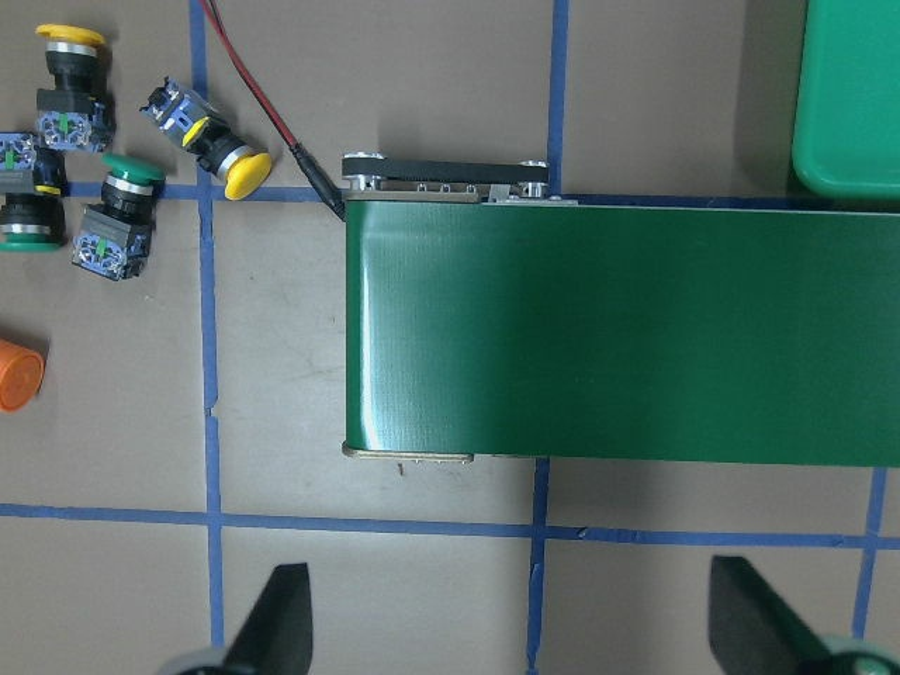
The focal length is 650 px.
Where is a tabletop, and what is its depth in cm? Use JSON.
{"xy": [283, 408], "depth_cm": 46.8}
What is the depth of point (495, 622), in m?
0.489
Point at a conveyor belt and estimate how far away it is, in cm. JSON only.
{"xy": [619, 331], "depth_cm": 37.8}
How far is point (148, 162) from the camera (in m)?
0.448
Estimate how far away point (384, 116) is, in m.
0.434
